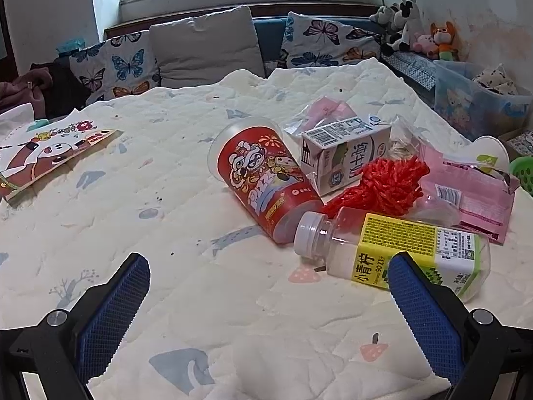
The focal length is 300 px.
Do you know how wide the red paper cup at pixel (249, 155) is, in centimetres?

6.5

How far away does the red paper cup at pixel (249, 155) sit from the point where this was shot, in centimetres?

28.3

